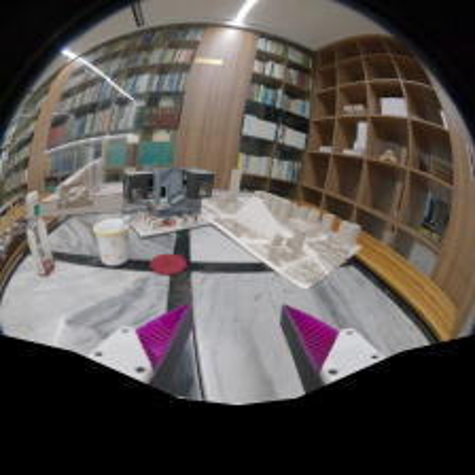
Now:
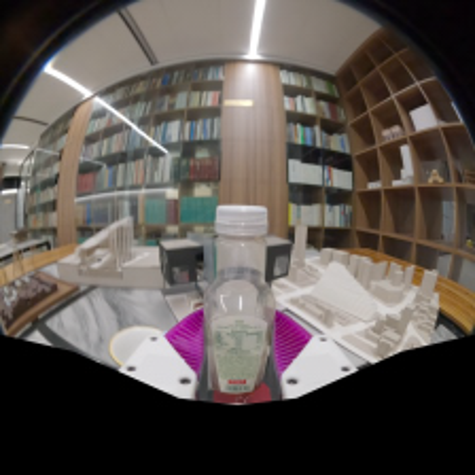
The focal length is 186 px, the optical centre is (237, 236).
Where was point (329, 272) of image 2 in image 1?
[250, 203]
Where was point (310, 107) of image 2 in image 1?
[279, 72]
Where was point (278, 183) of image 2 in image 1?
[232, 134]
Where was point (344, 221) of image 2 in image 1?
[291, 176]
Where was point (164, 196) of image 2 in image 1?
[125, 141]
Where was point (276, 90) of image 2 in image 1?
[249, 54]
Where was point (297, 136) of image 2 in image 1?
[258, 95]
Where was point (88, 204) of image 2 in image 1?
[56, 155]
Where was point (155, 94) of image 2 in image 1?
[134, 50]
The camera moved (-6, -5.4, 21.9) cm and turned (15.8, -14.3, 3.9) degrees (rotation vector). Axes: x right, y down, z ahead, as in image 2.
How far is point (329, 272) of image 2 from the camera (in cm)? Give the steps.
Same point in image 1: (250, 203)
Lens distortion: too large to triangulate
Depth by eye ≈ 56.5 cm
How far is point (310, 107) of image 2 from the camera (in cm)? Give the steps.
Same point in image 1: (279, 72)
Lens distortion: too large to triangulate
Depth by eye ≈ 182.6 cm
